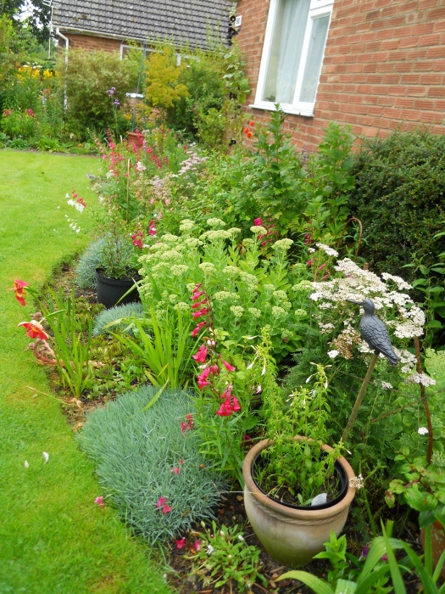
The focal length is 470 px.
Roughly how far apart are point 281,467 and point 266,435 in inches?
10.9

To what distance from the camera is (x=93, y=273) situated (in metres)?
4.56

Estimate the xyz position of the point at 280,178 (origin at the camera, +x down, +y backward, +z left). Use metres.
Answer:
(-0.99, -3.95, -0.49)

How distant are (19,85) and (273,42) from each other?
844cm

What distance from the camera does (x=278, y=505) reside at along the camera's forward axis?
72.7 inches

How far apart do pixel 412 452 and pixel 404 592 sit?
2.32ft

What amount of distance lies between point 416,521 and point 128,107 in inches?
515

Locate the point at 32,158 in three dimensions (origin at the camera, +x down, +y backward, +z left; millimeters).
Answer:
(-2974, -10102, 4074)

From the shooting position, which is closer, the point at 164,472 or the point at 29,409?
the point at 164,472

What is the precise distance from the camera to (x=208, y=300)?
7.53 ft

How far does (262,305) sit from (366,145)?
192cm

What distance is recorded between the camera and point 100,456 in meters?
2.46

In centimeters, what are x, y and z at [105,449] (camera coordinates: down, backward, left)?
(79, -245, 61)

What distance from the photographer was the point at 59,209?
676cm

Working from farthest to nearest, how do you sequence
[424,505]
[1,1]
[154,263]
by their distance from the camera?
[1,1] → [154,263] → [424,505]

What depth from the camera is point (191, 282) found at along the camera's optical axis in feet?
10.3

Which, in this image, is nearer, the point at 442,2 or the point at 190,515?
the point at 190,515

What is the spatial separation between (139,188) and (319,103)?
2.32 metres

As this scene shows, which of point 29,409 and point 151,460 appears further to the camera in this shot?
point 29,409

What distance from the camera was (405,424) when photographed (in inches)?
85.3

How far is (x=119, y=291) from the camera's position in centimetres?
396

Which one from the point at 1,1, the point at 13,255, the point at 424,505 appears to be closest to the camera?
the point at 424,505

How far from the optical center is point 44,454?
251 cm
